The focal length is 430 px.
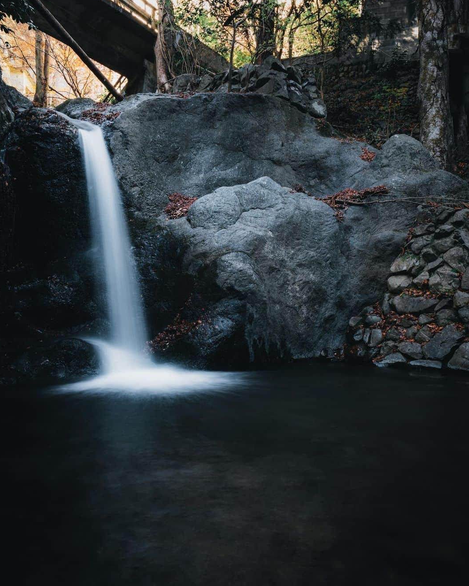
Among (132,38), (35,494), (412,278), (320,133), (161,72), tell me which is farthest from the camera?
(132,38)

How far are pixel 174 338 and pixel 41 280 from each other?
2636mm

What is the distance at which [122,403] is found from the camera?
5.21 meters

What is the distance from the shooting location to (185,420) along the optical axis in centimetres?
454

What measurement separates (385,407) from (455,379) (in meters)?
2.04

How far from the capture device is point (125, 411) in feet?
16.0

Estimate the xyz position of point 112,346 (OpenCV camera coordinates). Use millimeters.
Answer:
(-2155, 939, 7559)

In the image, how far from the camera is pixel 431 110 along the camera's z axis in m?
12.2

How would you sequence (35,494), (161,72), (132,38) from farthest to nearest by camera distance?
(132,38)
(161,72)
(35,494)

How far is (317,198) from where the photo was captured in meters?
9.48

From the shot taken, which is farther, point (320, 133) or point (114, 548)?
point (320, 133)

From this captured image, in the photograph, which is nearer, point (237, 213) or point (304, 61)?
point (237, 213)

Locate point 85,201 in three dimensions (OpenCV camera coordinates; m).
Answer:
(-3.03, -1.87, 8.69)

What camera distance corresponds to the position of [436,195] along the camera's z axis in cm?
898

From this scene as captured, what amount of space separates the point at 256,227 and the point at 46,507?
5.99 m

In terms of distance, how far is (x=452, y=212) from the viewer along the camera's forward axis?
27.0 ft

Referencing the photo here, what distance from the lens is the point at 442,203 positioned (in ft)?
28.4

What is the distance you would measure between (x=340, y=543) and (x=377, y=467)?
115cm

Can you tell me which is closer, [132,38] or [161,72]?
[161,72]

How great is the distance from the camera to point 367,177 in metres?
9.86

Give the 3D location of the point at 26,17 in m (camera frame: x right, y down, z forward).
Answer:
(-4.24, -5.62, 8.72)

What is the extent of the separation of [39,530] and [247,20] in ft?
57.1

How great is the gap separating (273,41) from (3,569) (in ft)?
55.7
